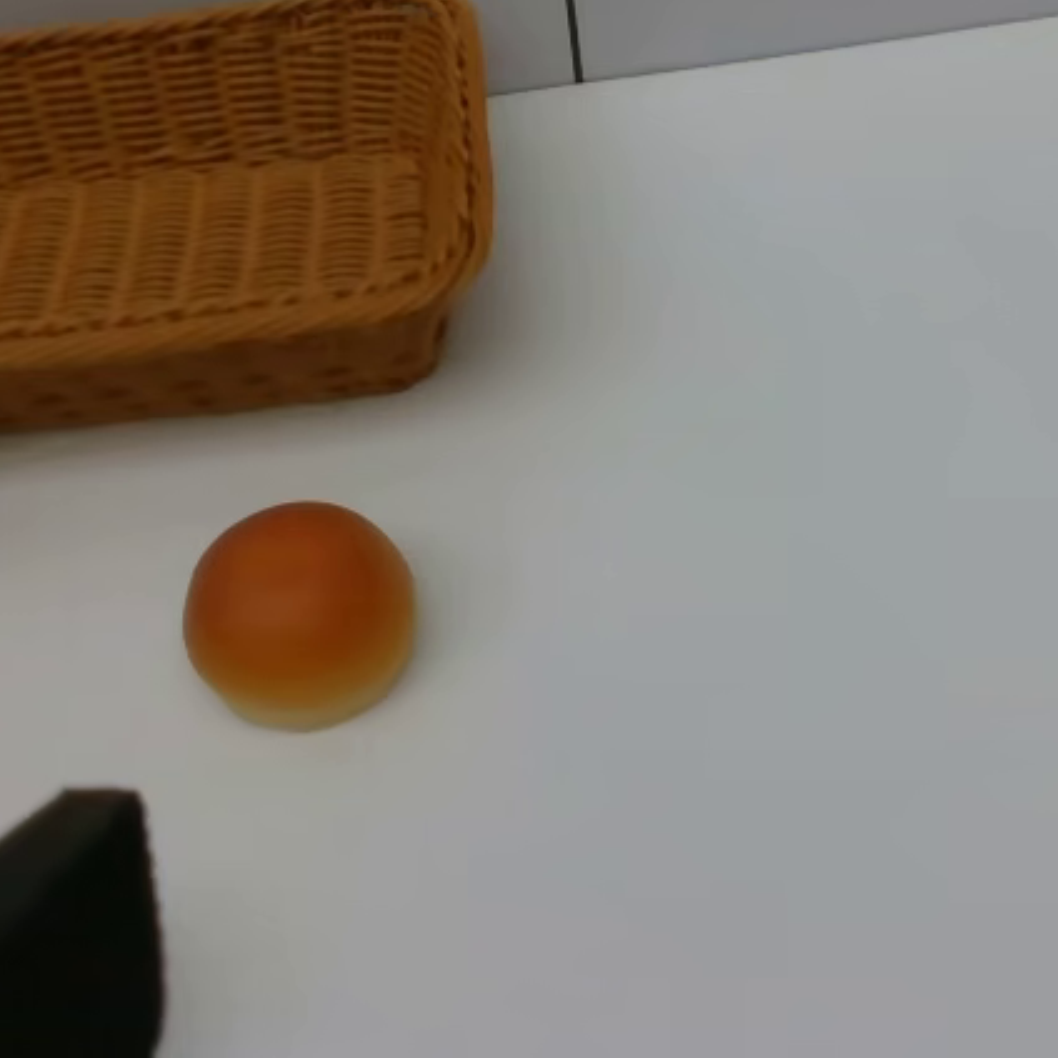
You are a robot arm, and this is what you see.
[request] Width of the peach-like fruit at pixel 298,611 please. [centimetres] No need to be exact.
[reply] 7 cm, roughly.
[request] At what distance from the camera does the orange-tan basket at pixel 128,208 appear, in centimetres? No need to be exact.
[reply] I'd estimate 61 cm.
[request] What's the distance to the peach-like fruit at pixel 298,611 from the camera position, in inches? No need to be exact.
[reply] Depth: 17 in.
